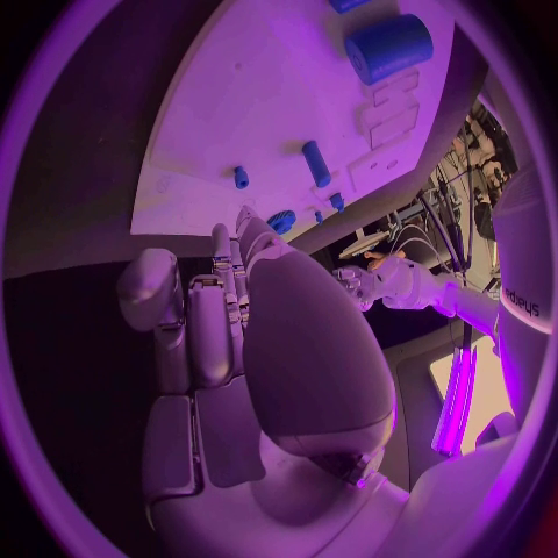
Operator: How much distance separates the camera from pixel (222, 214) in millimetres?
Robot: 209 mm.
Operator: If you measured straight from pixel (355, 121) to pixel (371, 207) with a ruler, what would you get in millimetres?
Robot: 396 mm.
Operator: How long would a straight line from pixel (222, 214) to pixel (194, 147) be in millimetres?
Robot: 110 mm.
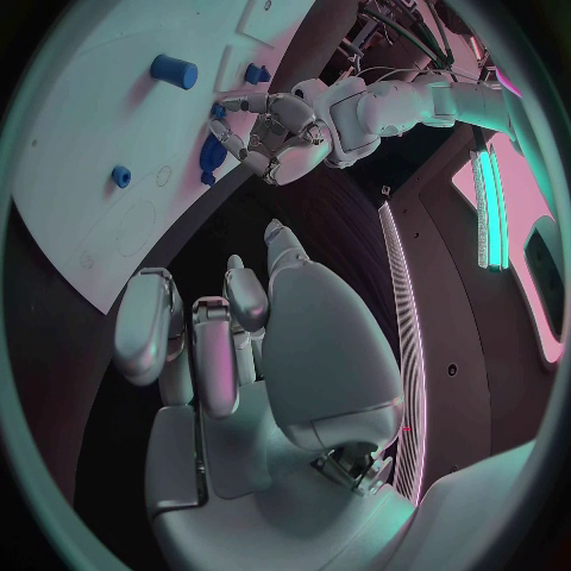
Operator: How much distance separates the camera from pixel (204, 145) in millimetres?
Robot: 195 mm.
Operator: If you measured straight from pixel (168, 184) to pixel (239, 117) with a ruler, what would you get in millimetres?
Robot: 167 mm.
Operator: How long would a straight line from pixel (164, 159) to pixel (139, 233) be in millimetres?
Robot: 83 mm.
